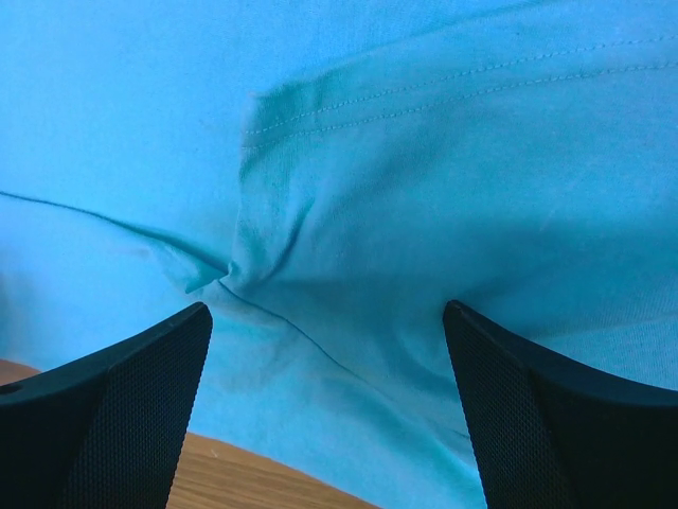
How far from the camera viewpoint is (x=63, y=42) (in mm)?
169

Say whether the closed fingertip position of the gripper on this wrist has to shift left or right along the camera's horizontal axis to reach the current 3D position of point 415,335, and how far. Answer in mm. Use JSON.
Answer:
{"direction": "right", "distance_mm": 34}

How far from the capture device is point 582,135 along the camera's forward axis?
0.118 meters

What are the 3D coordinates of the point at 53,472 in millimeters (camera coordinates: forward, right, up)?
(69, -49, -36)

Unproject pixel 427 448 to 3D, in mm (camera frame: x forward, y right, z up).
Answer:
(173, 36, -80)

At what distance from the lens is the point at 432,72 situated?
126 millimetres

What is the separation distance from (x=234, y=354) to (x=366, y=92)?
12.3 cm

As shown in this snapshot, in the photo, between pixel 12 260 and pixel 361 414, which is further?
pixel 12 260

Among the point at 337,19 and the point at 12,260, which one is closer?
the point at 337,19

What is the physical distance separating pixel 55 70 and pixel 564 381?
217 mm

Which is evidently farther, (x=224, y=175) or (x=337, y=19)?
(x=224, y=175)

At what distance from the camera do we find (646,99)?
111 millimetres

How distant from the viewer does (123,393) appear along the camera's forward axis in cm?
9.1

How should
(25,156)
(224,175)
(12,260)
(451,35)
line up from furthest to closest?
(12,260) → (25,156) → (224,175) → (451,35)

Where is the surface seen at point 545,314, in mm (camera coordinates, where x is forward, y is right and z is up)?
(137, 67, -19)

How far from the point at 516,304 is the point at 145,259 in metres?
0.159

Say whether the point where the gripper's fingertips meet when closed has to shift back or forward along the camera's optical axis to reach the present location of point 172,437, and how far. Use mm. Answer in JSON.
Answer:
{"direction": "back", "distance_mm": 34}

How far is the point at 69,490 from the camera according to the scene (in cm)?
7.4

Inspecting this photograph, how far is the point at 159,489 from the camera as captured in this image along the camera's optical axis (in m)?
0.108

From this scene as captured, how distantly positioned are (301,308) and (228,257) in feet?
0.120

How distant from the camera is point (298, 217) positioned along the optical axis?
0.157 metres

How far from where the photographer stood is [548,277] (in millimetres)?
134

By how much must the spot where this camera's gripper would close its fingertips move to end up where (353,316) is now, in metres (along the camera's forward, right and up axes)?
(0.014, 0.011, -0.004)

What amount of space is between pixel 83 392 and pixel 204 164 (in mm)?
108

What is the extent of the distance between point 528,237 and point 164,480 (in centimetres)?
12.7

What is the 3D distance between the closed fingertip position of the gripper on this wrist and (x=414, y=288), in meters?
0.033

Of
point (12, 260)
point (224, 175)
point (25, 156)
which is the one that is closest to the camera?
point (224, 175)
